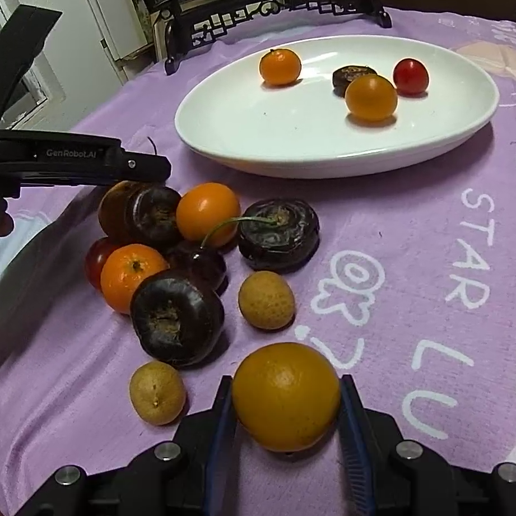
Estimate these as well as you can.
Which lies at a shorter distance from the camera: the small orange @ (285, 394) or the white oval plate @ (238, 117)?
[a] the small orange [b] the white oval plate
[a]
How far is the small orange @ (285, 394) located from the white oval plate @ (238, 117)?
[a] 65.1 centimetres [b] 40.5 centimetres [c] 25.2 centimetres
[c]
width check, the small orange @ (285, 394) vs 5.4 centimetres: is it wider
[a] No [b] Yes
[a]
